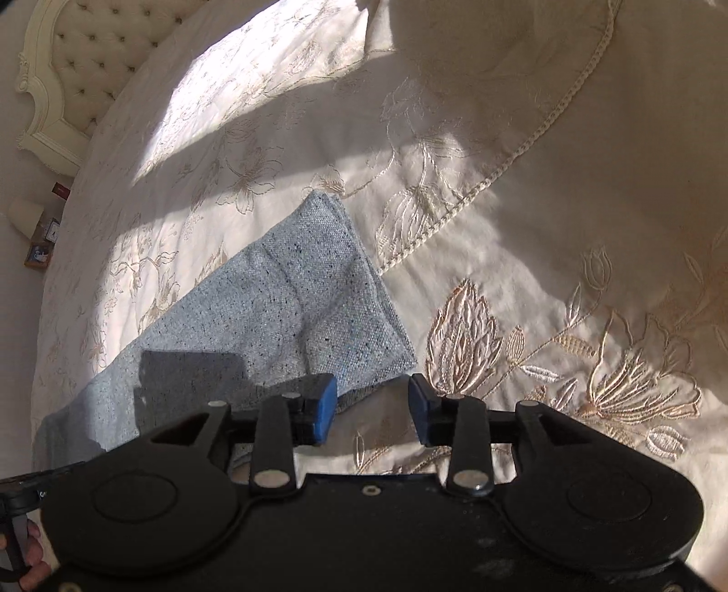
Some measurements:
**Question:** what depth is the spot at column 296, row 310 at
Give it in centimeters. Just the number.
**Answer:** 21

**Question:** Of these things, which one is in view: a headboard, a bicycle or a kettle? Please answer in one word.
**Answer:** Headboard

**Question:** Please tell me the depth of pixel column 362, row 421 as seen from the camera. Give it in centimeters. Just the number.
**Answer:** 17

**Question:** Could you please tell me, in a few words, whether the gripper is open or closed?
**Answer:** It is open

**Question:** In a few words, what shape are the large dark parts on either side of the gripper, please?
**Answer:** Rounded, like discs

